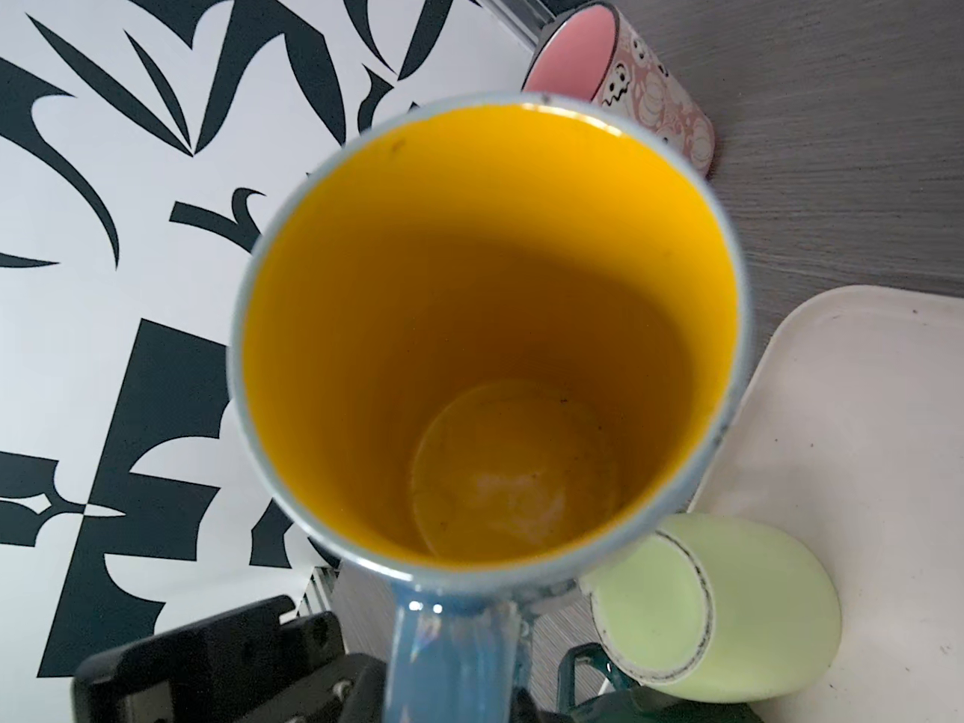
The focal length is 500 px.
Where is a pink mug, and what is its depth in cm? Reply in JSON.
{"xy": [616, 77], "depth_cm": 28.4}
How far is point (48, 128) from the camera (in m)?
0.449
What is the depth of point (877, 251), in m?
0.263
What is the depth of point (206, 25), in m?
0.478
